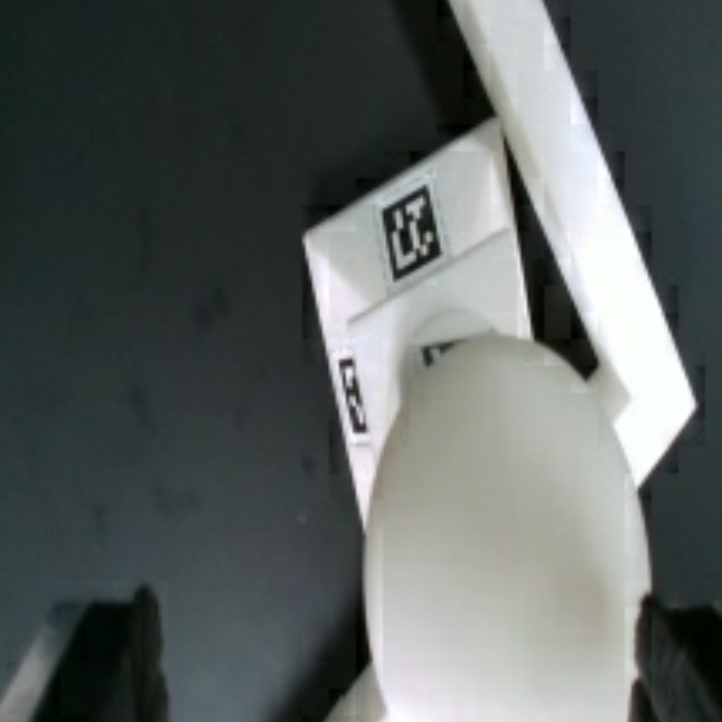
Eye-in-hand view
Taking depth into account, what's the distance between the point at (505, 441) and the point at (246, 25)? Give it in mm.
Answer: About 158 millimetres
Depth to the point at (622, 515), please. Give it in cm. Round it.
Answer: About 11 centimetres
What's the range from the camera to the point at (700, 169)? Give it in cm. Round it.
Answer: About 23 centimetres
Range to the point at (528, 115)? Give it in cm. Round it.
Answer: About 20 centimetres
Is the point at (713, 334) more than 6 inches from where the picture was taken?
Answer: Yes
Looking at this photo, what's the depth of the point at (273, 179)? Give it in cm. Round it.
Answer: About 23 centimetres
